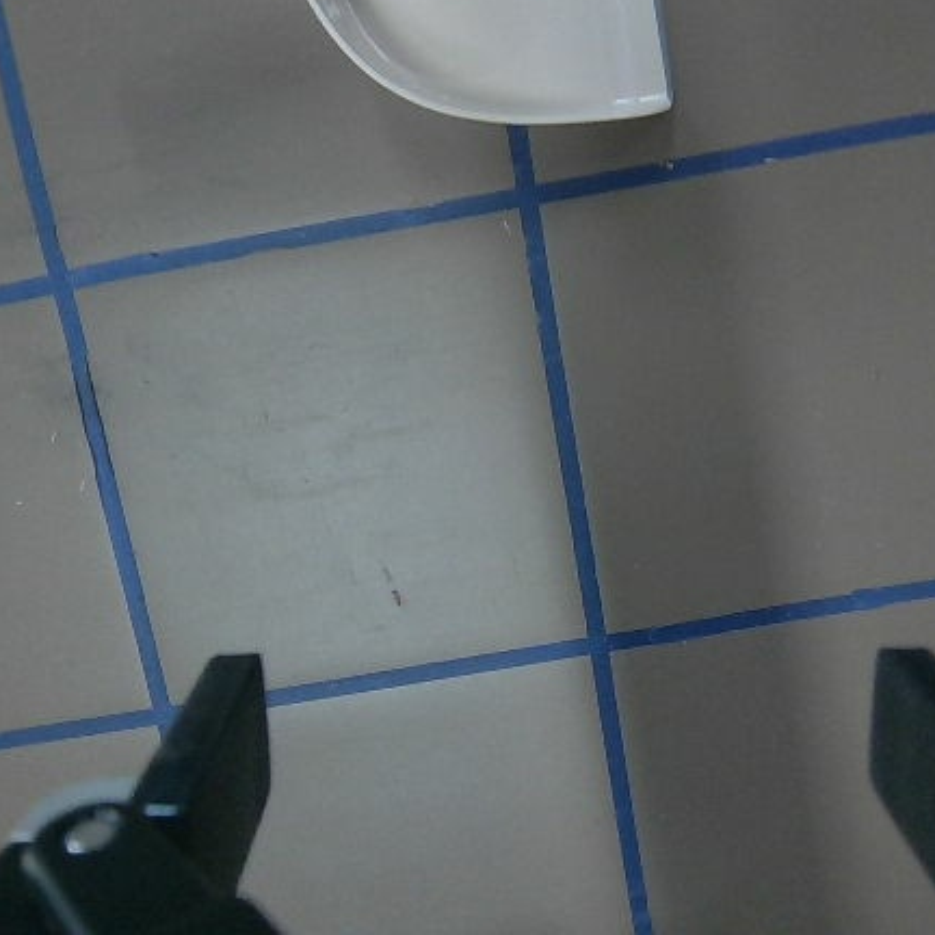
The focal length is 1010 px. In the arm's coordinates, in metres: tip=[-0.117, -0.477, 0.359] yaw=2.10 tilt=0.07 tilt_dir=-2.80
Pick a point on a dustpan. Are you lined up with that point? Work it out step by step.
Dustpan: pixel (505, 9)
Where the gripper would land: (526, 389)
Gap right in the image ≈ -0.009 m
Gap up in the image ≈ 0.183 m
Image right, in the arm's axes = (cos(yaw), sin(yaw)) = (cos(2.10), sin(2.10)) = (-0.505, 0.863)
Image up, in the arm's axes = (-sin(yaw), cos(yaw)) = (-0.863, -0.505)
Move = gap right * image right + gap up * image up = -0.009 * (-0.505, 0.863) + 0.183 * (-0.863, -0.505) = (-0.153, -0.100) m
Target = tip + move = (-0.117, -0.477) + (-0.153, -0.100) = (-0.270, -0.577) m
Length of the move = sqrt((-0.153)^2 + (-0.100)^2) = 0.183 m
Lined up (within 0.02 m)? 0.183 >= 0.02, so no
